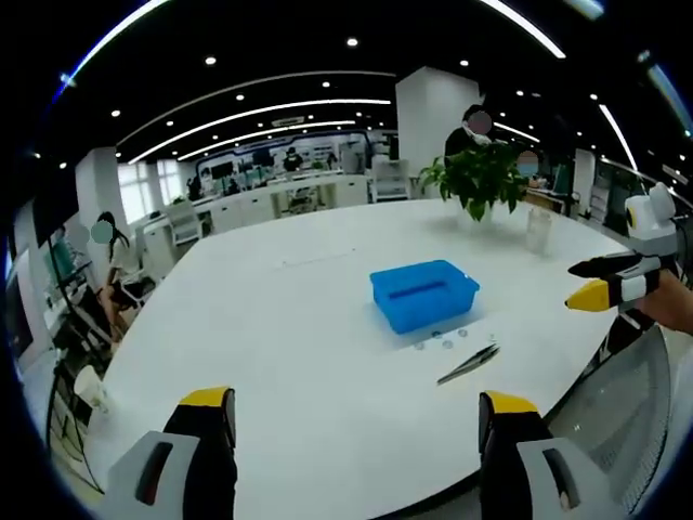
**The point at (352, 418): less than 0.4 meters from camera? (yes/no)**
Yes.

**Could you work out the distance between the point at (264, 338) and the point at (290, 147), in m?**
Around 5.39 meters.

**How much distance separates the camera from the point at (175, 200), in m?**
Around 3.49 meters.

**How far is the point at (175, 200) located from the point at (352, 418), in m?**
Around 5.46 meters.

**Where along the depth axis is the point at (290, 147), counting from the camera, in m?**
Around 4.45 meters.

